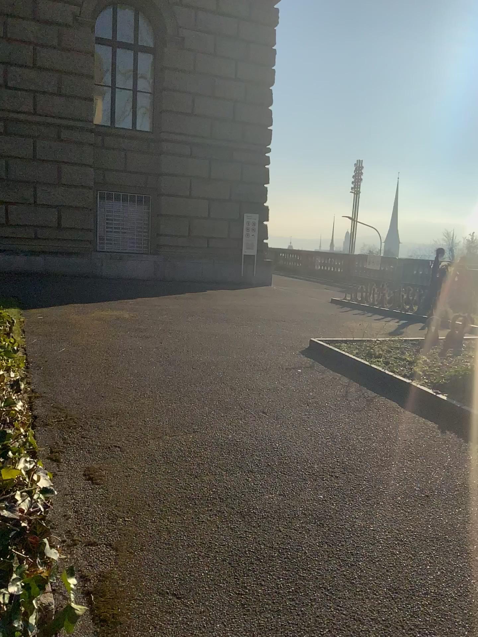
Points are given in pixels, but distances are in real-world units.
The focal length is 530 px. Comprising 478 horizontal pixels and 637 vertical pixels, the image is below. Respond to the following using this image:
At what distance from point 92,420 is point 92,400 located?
406 millimetres

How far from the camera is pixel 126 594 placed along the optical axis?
6.66ft

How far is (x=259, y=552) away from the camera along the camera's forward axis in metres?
2.32

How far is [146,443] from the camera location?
333cm

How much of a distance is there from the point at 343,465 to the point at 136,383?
6.56ft

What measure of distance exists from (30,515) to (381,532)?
6.75 feet

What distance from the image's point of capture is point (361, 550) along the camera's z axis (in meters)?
2.39

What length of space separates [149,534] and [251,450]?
3.53 ft

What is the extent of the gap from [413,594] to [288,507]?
2.42 ft

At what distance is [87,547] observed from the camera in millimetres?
2287

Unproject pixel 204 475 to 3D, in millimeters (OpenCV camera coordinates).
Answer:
(-190, 920, 2969)

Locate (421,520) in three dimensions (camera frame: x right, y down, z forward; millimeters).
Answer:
(925, 1056, 2676)

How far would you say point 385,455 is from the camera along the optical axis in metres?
3.43

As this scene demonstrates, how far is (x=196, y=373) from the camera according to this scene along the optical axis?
16.2 feet

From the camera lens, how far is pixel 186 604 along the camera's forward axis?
2006mm

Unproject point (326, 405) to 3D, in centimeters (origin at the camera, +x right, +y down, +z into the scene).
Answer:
(72, 77, 430)

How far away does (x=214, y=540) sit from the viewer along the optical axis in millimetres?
2385
